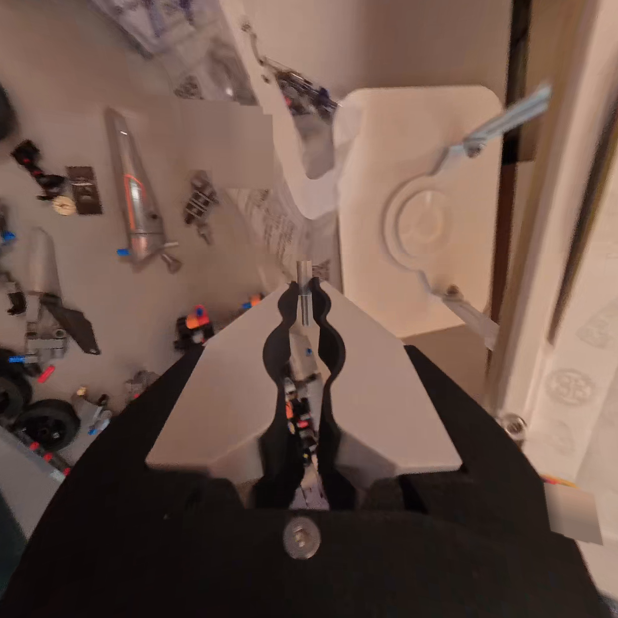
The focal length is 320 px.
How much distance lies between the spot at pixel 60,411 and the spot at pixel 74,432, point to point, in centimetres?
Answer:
2.2 centimetres
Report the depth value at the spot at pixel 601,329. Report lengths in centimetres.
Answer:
14.0 centimetres
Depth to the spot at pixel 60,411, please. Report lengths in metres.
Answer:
0.251 metres
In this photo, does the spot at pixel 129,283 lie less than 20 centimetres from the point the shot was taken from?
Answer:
No
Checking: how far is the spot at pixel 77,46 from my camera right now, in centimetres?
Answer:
21.3 centimetres
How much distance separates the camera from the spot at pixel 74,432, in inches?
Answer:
10.2 inches
